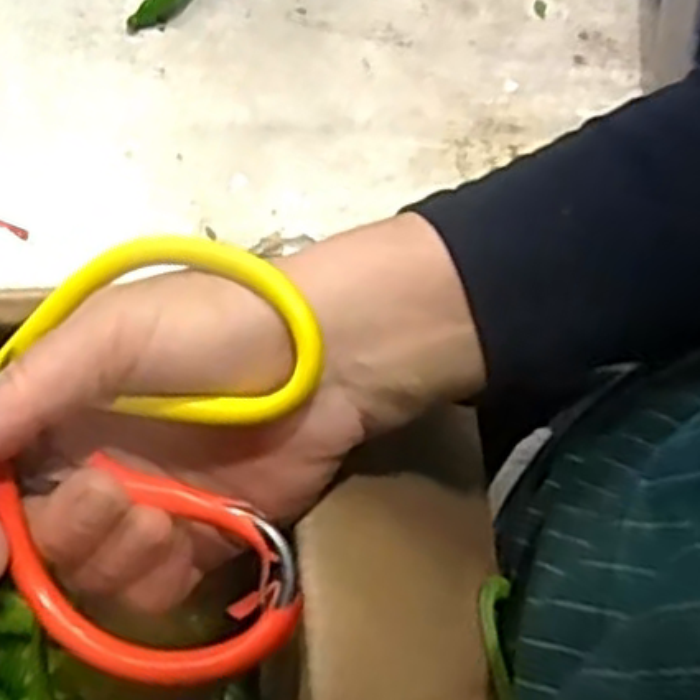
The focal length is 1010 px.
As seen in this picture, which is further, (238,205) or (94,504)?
(238,205)

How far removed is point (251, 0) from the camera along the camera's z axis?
50.4cm

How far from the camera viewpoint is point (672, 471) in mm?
305

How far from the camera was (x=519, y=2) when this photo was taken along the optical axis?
0.530 meters

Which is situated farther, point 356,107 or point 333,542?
point 356,107

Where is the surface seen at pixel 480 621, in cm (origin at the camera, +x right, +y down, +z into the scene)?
(4.4, 9.5, 40.5)

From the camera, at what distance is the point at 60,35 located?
48.4 cm

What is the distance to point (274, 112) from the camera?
49.3cm

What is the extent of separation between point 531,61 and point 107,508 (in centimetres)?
35.6

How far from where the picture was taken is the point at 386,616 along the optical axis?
342mm

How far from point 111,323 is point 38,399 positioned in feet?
0.088

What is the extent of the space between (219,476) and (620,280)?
14.1 centimetres

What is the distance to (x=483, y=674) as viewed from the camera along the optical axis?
0.395 metres

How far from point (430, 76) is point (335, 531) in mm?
271

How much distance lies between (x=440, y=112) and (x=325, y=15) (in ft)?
0.256

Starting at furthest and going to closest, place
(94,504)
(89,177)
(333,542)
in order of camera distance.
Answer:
(89,177) → (333,542) → (94,504)

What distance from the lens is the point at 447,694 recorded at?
368 mm

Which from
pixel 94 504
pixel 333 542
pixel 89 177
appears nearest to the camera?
pixel 94 504

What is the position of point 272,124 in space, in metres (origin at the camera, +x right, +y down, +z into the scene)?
(-0.038, -0.112, 0.491)

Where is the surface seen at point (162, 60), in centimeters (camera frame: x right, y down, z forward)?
(-9.4, -14.7, 49.1)

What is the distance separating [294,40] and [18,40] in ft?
0.471

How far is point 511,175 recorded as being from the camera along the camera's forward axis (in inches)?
13.09
